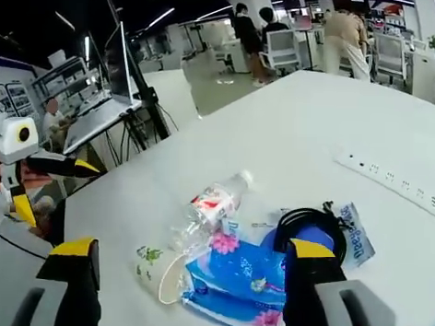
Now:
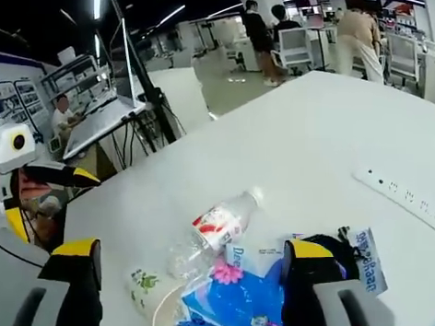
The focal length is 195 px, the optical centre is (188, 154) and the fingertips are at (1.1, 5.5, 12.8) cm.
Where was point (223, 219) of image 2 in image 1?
[218, 197]
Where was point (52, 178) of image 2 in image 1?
[53, 168]
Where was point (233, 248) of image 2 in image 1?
[228, 222]
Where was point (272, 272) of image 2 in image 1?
[265, 241]
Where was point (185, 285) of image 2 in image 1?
[187, 254]
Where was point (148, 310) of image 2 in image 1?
[154, 282]
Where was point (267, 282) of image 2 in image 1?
[262, 249]
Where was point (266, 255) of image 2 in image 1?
[259, 228]
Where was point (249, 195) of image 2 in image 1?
[240, 177]
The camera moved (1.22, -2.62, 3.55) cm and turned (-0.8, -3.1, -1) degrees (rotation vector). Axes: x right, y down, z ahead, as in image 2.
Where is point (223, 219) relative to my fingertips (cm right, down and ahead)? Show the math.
In image 1: (218, 197)
Lens distortion: too large to triangulate
Estimated depth: about 24.1 cm
Right of the camera: about 4.6 cm
Down from the camera: about 8.5 cm
From the fingertips = (right, down, depth) - fingertips = (4.6, 8.5, 24.1) - (1.1, 5.5, 12.8) = (3.5, 3.0, 11.3) cm
Between the fingers? no
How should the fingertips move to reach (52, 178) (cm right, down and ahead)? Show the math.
In image 1: (53, 168)
Lens distortion: too large to triangulate
Estimated depth: about 25.0 cm
Right of the camera: about -21.5 cm
Down from the camera: about 3.7 cm
From the fingertips = (right, down, depth) - fingertips = (-21.5, 3.7, 25.0) - (1.1, 5.5, 12.8) = (-22.6, -1.8, 12.2) cm
Between the fingers? no
